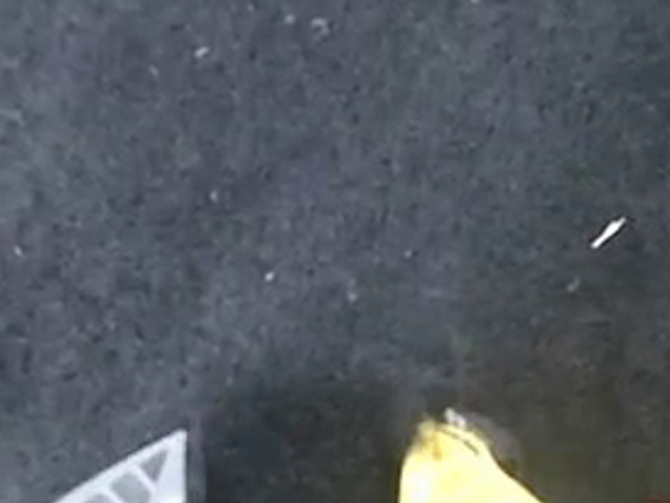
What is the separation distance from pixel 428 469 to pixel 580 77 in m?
0.046

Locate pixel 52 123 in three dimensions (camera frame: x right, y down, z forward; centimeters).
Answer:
(-3.1, -1.4, 12.0)

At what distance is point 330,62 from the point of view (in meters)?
0.122

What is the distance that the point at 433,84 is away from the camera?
124 mm

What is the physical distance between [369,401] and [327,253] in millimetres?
18

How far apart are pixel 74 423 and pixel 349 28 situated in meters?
0.054

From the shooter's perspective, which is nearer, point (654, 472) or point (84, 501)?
point (84, 501)

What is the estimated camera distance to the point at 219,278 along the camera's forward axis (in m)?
0.125

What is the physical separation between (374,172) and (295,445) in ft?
0.107

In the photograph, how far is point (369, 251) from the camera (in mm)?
126

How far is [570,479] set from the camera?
0.438ft

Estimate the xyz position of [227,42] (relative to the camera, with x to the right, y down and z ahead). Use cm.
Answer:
(-1.2, -2.2, 12.1)

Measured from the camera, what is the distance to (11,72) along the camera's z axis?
0.118m

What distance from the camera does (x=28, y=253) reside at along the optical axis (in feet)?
0.399

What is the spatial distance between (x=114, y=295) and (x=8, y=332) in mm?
13

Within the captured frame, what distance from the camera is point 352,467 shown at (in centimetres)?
13.0

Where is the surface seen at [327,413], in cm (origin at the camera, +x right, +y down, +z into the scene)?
(-0.1, 1.9, 12.9)

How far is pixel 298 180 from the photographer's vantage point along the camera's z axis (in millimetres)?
124

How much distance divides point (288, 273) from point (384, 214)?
0.041ft
